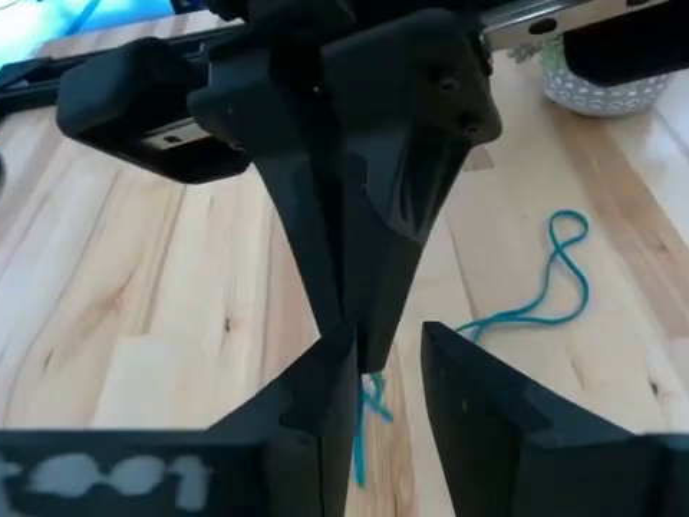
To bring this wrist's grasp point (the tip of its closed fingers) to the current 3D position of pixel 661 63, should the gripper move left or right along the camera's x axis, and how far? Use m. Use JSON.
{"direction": "right", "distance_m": 0.071}

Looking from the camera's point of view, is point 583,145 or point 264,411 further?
point 583,145

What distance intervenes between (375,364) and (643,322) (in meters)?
0.200

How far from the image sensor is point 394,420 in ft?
0.767

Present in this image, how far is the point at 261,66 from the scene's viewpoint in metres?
0.116

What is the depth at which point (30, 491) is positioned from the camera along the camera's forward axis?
0.036m

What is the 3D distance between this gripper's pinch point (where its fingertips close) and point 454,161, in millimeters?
61

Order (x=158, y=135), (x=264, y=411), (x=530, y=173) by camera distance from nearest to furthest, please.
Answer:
1. (x=264, y=411)
2. (x=158, y=135)
3. (x=530, y=173)

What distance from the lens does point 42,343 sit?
0.303 m

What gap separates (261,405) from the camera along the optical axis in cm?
6.7

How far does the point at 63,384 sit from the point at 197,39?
0.422 m

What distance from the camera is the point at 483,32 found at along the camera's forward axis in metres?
0.110

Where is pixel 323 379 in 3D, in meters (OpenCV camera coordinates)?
(-0.003, 0.020, 0.075)

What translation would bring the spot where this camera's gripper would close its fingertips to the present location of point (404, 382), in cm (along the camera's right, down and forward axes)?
(2.0, 4.6, 13.6)

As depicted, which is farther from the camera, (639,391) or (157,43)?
(639,391)

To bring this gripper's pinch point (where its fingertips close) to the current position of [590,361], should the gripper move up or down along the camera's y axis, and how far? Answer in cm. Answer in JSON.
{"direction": "down", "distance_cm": 3.3}

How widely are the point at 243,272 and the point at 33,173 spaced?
0.271m

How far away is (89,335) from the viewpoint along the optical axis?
301mm

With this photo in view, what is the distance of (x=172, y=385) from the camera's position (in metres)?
0.267

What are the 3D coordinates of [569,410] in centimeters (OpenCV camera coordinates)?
(3.2, 2.2, 6.5)

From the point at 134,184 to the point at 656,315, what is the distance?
15.44 inches

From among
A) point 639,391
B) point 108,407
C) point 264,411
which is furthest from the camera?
point 108,407

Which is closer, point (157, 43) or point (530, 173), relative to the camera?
point (157, 43)

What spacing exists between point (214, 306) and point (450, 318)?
0.148 m

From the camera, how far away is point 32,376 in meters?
0.288

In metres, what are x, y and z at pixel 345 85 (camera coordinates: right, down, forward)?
(0.000, -0.039, 0.106)
